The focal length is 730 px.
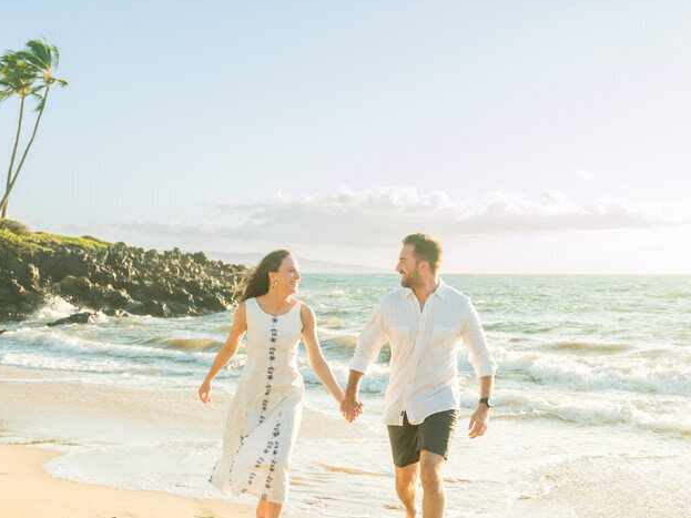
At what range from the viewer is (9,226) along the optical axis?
3624 cm

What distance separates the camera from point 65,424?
9407mm

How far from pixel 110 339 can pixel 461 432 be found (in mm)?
15346

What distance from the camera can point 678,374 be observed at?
14310 millimetres

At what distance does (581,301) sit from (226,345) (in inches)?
1585

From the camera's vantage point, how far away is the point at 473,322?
4802 mm

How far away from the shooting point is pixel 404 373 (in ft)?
15.7

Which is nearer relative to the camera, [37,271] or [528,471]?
[528,471]

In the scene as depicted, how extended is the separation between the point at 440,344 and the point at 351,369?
67cm

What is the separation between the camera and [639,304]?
38.7 metres

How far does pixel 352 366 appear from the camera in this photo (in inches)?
199

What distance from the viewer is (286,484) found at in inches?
189

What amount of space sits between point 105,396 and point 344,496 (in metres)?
6.72

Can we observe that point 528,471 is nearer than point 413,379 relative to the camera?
No

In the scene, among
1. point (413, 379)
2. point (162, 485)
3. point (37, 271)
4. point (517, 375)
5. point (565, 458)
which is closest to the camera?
point (413, 379)

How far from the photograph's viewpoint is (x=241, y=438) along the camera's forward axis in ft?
16.2

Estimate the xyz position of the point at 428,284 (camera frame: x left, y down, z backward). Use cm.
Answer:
(-55, 18, -484)

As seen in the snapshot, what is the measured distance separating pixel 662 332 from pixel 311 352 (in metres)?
21.9

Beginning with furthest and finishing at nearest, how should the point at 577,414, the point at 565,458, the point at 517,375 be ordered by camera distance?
1. the point at 517,375
2. the point at 577,414
3. the point at 565,458

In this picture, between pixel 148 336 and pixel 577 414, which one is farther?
pixel 148 336

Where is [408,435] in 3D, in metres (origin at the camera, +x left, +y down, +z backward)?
(-0.42, 1.18, -4.80)

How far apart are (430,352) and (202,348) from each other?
1628 cm

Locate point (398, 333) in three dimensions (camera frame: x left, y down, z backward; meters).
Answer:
(-0.35, 0.50, -4.81)
